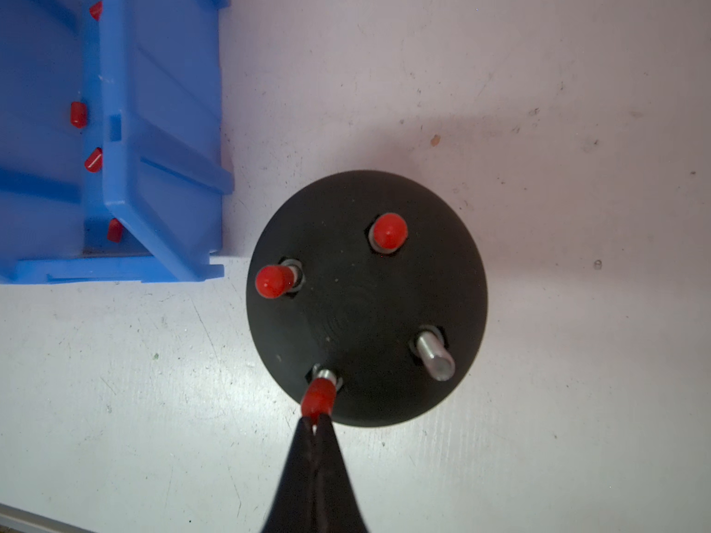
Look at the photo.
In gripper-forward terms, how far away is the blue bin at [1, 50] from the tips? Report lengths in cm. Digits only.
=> 18.8
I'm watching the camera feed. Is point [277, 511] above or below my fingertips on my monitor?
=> below
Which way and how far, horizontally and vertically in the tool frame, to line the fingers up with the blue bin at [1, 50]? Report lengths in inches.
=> left 8.8 and up 4.3
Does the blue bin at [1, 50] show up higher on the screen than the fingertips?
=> yes
